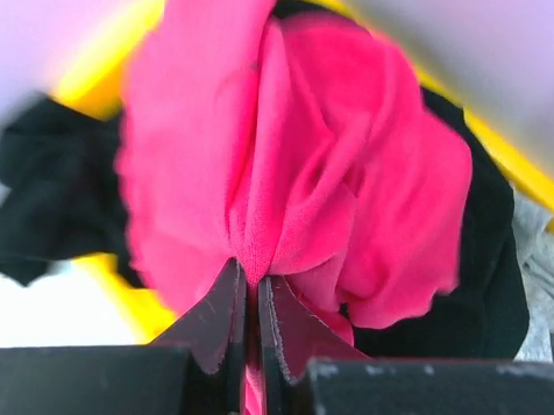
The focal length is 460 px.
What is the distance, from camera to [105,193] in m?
0.318

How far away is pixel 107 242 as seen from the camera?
0.314 m

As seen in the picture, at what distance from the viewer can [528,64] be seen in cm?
21.6

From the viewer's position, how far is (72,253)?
0.980 feet

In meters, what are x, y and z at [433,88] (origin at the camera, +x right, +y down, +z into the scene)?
(0.088, -0.067, 0.262)

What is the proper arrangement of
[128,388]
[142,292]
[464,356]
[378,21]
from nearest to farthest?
[128,388]
[464,356]
[378,21]
[142,292]

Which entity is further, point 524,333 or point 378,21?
point 378,21

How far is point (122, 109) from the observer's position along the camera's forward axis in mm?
359

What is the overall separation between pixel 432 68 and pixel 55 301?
34.1 centimetres

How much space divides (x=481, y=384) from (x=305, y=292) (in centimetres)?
9.7

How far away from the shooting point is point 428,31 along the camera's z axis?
0.254 m

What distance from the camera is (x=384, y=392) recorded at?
0.106 ft

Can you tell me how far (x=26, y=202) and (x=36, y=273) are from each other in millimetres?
56

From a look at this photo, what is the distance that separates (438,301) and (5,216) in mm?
271

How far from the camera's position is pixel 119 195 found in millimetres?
319

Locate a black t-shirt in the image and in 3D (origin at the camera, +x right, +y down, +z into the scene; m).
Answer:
(50, 197), at (-0.155, -0.007, 0.305)

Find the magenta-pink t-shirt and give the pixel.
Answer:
(341,161)

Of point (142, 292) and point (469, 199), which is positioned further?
point (142, 292)

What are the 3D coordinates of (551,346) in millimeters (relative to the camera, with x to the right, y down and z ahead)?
(154, 79, 260)
